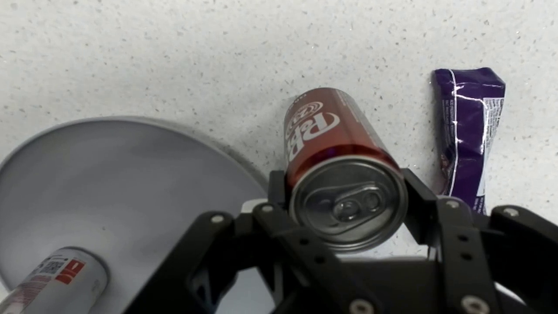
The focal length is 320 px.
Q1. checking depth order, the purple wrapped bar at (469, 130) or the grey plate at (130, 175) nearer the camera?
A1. Comparing the purple wrapped bar at (469, 130) and the grey plate at (130, 175), the smaller distance from the camera belongs to the purple wrapped bar.

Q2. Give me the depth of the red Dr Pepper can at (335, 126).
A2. In this image, the depth of the red Dr Pepper can at (335, 126) is roughly 0.162 metres.

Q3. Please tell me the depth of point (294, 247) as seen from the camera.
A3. The scene depth at point (294, 247) is 0.090 metres.

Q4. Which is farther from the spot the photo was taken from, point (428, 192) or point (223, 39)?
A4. Comparing point (223, 39) and point (428, 192), the more distant object is point (223, 39).

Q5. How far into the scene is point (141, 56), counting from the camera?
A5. Point (141, 56) appears at a camera distance of 0.229 metres.

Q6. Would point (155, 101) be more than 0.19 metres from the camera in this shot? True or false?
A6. True

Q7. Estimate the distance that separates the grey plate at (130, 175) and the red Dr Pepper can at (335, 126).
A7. The direct distance between the grey plate at (130, 175) and the red Dr Pepper can at (335, 126) works out to 0.184 metres.

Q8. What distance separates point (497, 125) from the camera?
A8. From where the picture was taken, point (497, 125) is about 0.224 metres away.

